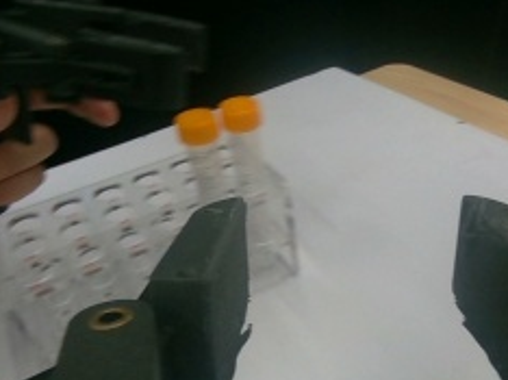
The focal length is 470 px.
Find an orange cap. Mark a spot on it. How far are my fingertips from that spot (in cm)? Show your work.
Where the fingertips would meet: pixel (355, 266), depth ≈ 11.2 cm
Orange cap: pixel (196, 120), depth ≈ 22.8 cm
Forward = object depth − fingertip depth = 22.8 − 11.2 = 11.6 cm
Right of the fingertips ≈ -6.8 cm
Down from the fingertips ≈ -6.4 cm
Straight-line distance = √(forward² + right² + down²) = √(11.6² + (-6.8)² + (-6.4)²) = 14.9 cm
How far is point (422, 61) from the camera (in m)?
1.477
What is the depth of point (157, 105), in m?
0.194
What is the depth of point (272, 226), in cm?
28.2
